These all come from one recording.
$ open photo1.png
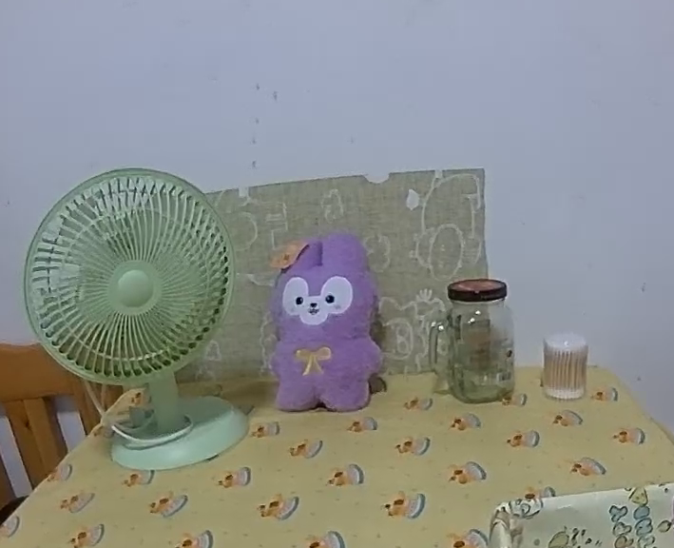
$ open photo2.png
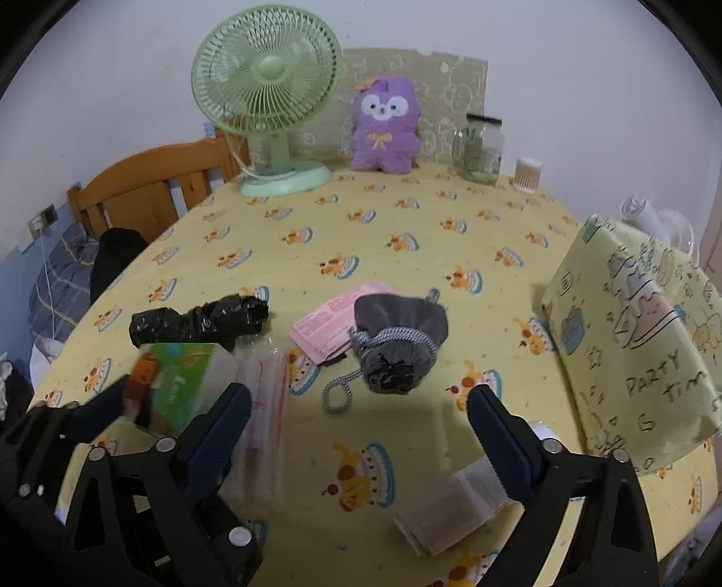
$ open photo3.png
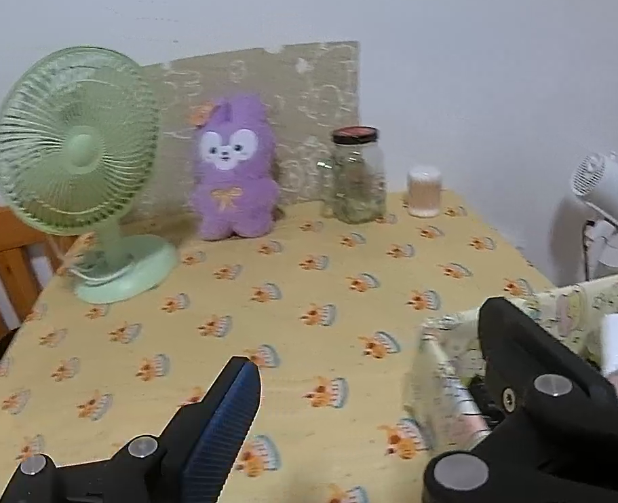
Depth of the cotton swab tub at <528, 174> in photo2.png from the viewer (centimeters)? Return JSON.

{"answer_cm": 43.5}

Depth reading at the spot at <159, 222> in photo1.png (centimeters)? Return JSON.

{"answer_cm": 55.1}

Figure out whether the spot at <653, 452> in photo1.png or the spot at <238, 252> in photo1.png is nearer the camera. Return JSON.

{"answer": "spot at <653, 452> in photo1.png"}

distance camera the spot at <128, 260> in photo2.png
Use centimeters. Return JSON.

{"answer_cm": 57.5}

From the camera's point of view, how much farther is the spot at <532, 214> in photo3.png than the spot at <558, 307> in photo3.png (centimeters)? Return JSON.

{"answer_cm": 52.6}

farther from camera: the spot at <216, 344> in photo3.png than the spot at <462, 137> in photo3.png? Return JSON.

{"answer": false}

